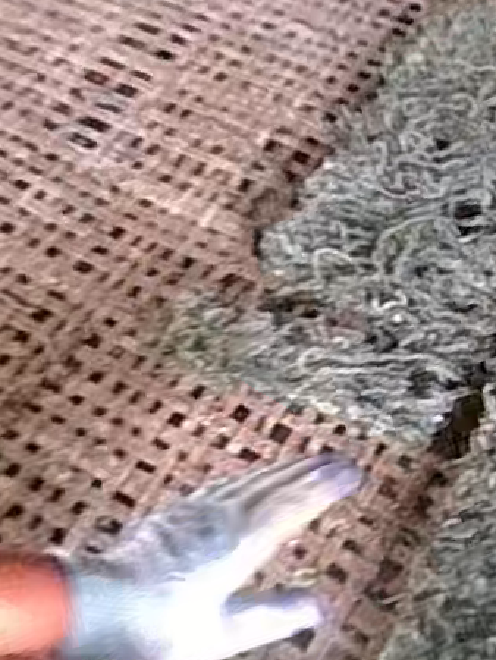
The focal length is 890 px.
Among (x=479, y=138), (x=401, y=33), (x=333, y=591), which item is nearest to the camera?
(x=333, y=591)

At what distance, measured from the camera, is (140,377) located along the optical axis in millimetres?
679

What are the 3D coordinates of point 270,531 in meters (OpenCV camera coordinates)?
(0.013, 0.107, 0.485)

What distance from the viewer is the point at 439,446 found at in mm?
607

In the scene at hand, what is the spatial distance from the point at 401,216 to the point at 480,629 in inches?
12.79

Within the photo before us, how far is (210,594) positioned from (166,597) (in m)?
0.022

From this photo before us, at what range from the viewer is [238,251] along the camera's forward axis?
72.9 cm

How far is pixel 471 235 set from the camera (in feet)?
2.298

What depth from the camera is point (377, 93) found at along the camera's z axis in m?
0.815

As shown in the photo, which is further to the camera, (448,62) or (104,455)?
(448,62)

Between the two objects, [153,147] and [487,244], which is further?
[153,147]

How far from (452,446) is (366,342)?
0.098m

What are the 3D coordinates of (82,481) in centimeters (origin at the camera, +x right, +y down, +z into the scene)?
(-11.3, 10.4, 63.7)

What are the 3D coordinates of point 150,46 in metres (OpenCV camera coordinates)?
(-0.099, -0.286, 0.891)

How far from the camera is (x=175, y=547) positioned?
1.561 feet

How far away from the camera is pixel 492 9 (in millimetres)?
878

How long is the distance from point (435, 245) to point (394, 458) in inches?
7.11

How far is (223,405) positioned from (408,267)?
0.177 m

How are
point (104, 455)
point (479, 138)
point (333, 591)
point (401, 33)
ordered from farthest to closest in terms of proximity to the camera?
point (401, 33), point (479, 138), point (104, 455), point (333, 591)

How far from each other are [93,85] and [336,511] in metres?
0.482

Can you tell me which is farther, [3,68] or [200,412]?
[3,68]

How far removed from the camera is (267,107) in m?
0.829

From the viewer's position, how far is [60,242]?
2.481ft
